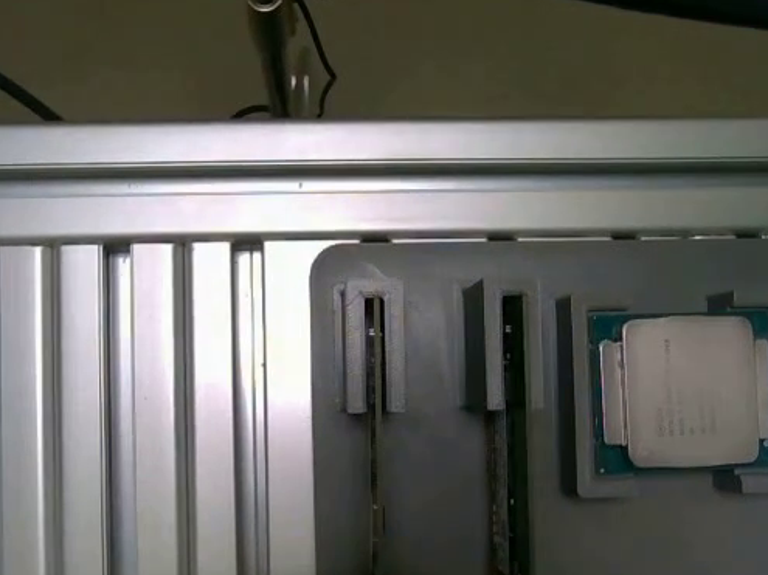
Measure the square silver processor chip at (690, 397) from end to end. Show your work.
Actual size ≈ 4.2 cm
Edges: (688, 316), (693, 467)
Size in the image = √((693 − 688)² + (467 − 316)²) = 151 px
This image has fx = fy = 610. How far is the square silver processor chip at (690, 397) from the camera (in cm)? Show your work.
Distance = focal length × actual size / size in the image = 610 × 4.2 / 151 = 17.0 cm
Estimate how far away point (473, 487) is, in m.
0.179
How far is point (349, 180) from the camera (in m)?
0.192
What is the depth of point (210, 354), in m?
0.188
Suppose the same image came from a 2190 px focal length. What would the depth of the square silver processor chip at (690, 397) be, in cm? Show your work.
Distance = focal length × actual size / size in the image = 2190 × 4.2 / 151 = 60.9 cm
